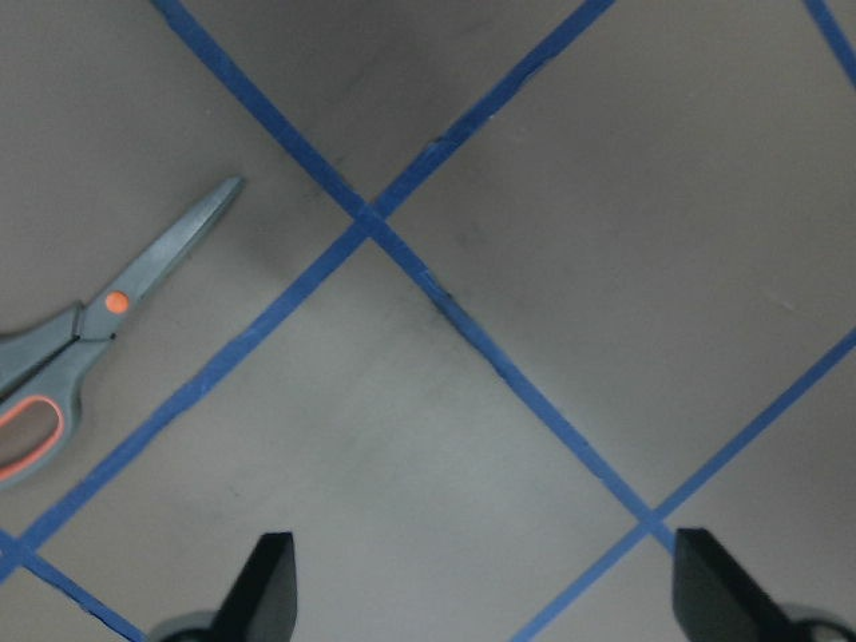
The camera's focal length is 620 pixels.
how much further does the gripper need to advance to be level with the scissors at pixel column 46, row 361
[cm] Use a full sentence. Moving straight along its axis, the tool tip reaches the level of the scissors at pixel column 46, row 361 after 13.2cm.
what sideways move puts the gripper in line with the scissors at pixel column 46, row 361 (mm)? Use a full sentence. The lateral move that lines the hand up with the scissors at pixel column 46, row 361 is 193mm to the left.
